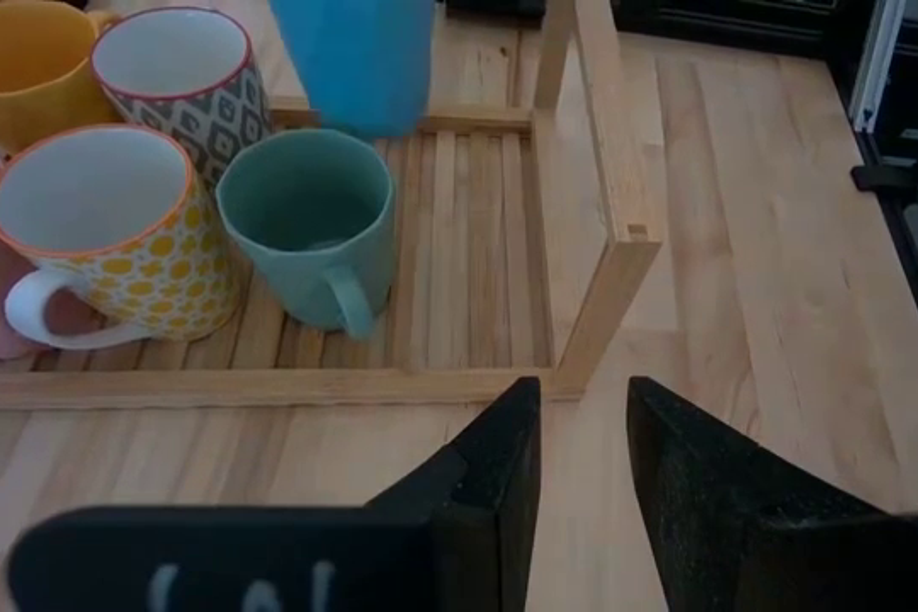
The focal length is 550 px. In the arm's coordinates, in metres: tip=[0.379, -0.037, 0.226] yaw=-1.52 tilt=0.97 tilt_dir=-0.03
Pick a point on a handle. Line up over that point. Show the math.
Handle: at (340, 277)
Spot straight below the gripper: (511, 593)
Offset right in the image ≈ -0.100 m
Offset up in the image ≈ 0.129 m
Image right, in the arm's axes = (cos(yaw), sin(yaw)) = (cos(-1.52), sin(-1.52)) = (0.051, -0.999)
Image up, in the arm's axes = (-sin(yaw), cos(yaw)) = (0.999, 0.051)
Move = offset right * image right + offset up * image up = -0.100 * (0.051, -0.999) + 0.129 * (0.999, 0.051) = (0.124, 0.106) m
New position = tip + move = (0.379, -0.037) + (0.124, 0.106) = (0.503, 0.069) m
Distance to move = sqrt(0.124^2 + 0.106^2) = 0.163 m
Already lined up (within 0.02 m)? 0.163 >= 0.02, so no
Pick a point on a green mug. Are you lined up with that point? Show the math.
Green mug: at (306, 189)
Spot straight below the gripper: (511, 593)
Offset right in the image ≈ -0.139 m
Offset up in the image ≈ 0.205 m
Image right, in the arm's axes = (cos(yaw), sin(yaw)) = (cos(-1.52), sin(-1.52)) = (0.051, -0.999)
Image up, in the arm's axes = (-sin(yaw), cos(yaw)) = (0.999, 0.051)
Move = offset right * image right + offset up * image up = -0.139 * (0.051, -0.999) + 0.205 * (0.999, 0.051) = (0.198, 0.149) m
New position = tip + move = (0.379, -0.037) + (0.198, 0.149) = (0.577, 0.112) m
Distance to move = sqrt(0.198^2 + 0.149^2) = 0.248 m
Lined up (within 0.02 m)? 0.248 >= 0.02, so no
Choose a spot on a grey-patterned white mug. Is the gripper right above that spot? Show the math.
Grey-patterned white mug: at (170, 58)
Spot straight below the gripper: (511, 593)
Offset right in the image ≈ -0.218 m
Offset up in the image ≈ 0.255 m
Image right, in the arm's axes = (cos(yaw), sin(yaw)) = (cos(-1.52), sin(-1.52)) = (0.051, -0.999)
Image up, in the arm's axes = (-sin(yaw), cos(yaw)) = (0.999, 0.051)
Move = offset right * image right + offset up * image up = -0.218 * (0.051, -0.999) + 0.255 * (0.999, 0.051) = (0.244, 0.231) m
New position = tip + move = (0.379, -0.037) + (0.244, 0.231) = (0.623, 0.194) m
Distance to move = sqrt(0.244^2 + 0.231^2) = 0.336 m
Lined up (within 0.02 m)? 0.336 >= 0.02, so no
